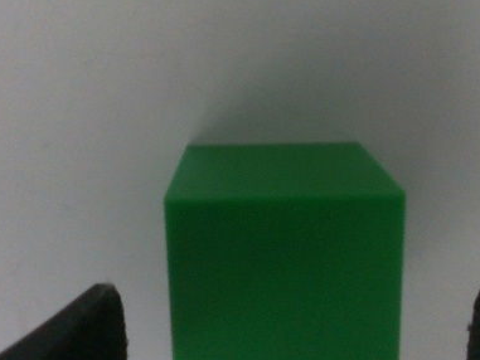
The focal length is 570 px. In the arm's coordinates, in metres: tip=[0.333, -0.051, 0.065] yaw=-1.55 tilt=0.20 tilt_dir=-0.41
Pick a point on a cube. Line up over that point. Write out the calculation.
Cube: pixel (284, 268)
Where the gripper would land: (295, 331)
Gap right in the picture ~ -0.003 m
Gap up in the picture ~ 0.015 m
Picture right, in the arm's axes = (cos(yaw), sin(yaw)) = (cos(-1.55), sin(-1.55)) = (0.021, -1.000)
Picture up, in the arm's axes = (-sin(yaw), cos(yaw)) = (1.000, 0.021)
Move = gap right * picture right + gap up * picture up = -0.003 * (0.021, -1.000) + 0.015 * (1.000, 0.021) = (0.015, 0.003) m
Goal = tip + move = (0.333, -0.051) + (0.015, 0.003) = (0.348, -0.048) m
Distance to move = sqrt(0.015**2 + 0.003**2) = 0.015 m
Lined up already (within 0.02 m)? 0.015 < 0.02, so yes
